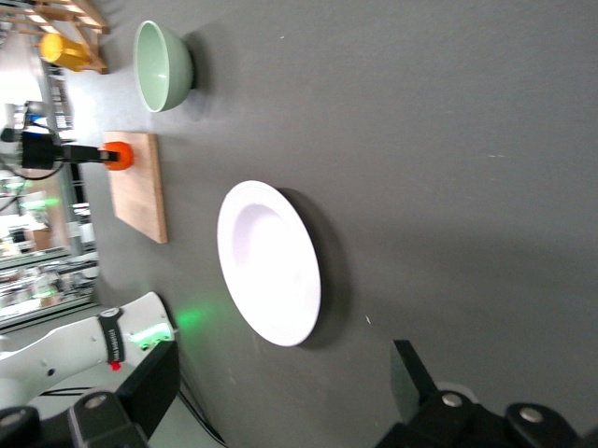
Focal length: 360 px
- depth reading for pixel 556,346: 26.8 centimetres.
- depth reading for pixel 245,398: 66.6 centimetres.
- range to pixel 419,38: 29.9 centimetres.
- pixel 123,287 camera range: 117.6 centimetres.
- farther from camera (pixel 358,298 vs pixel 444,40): Pixel 358,298.
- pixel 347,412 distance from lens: 45.9 centimetres.
